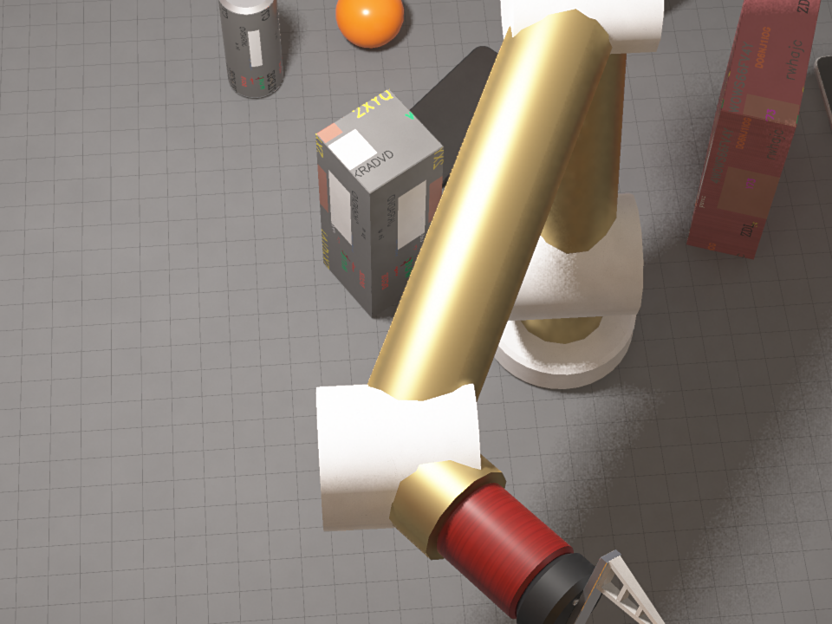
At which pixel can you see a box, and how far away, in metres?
(753, 124), 1.552 metres

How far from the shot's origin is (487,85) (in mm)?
1398

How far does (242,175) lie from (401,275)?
0.203 m

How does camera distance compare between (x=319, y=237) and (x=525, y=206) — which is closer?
(x=525, y=206)

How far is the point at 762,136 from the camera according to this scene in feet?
5.127

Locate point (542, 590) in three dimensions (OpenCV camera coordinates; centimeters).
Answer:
(8.3, 18.4, 125.3)

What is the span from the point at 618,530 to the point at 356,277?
31.5cm

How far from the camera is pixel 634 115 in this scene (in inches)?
70.86

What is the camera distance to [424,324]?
1335mm

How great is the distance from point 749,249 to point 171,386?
53.0 centimetres

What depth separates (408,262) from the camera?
1.651 meters

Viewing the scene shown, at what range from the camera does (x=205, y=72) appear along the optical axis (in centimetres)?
181.9

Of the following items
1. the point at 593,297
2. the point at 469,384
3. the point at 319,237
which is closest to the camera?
the point at 469,384

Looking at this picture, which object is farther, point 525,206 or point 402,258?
point 402,258

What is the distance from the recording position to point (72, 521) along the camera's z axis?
158.8 centimetres

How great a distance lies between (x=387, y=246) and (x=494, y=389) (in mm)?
162

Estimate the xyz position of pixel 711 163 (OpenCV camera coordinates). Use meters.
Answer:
(0.252, -0.126, 1.612)

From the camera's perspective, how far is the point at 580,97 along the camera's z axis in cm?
138.8
